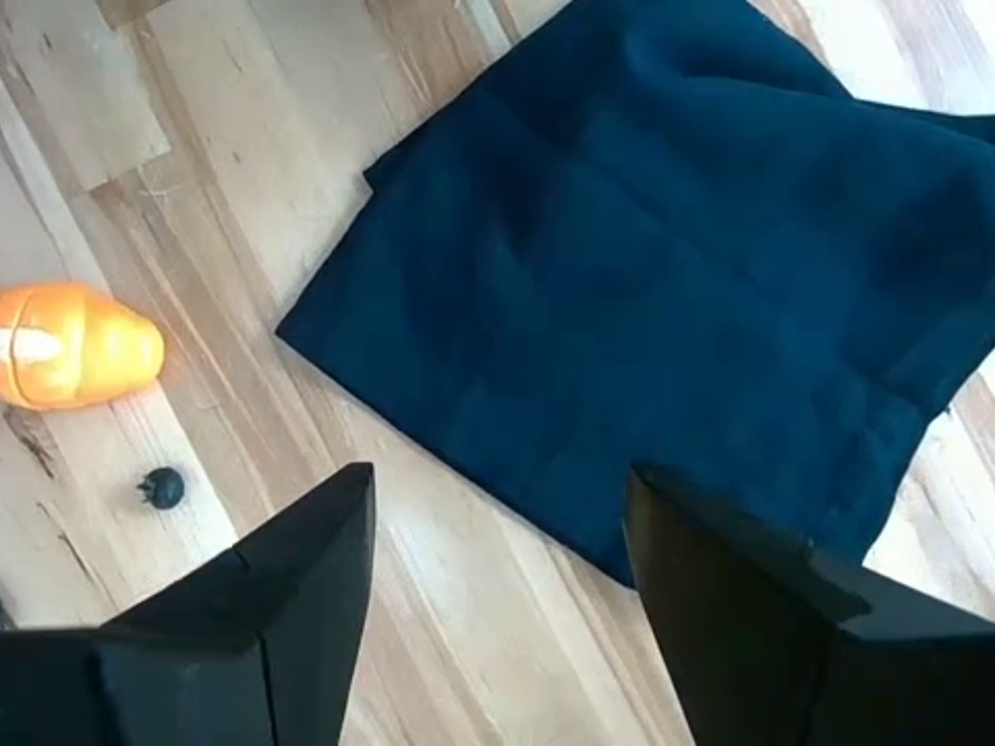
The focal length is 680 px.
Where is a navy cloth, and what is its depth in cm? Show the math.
Pixel: (687, 266)
Edges: (476, 83), (940, 410)
Span in pixels = sqrt((940 - 476)^2 + (410 - 83)^2) = 568 px
Actual span ≈ 21.4 cm
Distance = focal length * actual span / span in pixels = 680 * 21.4 / 568 = 25.6 cm
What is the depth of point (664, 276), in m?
0.246
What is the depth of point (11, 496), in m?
0.249
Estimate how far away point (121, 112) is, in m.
0.249
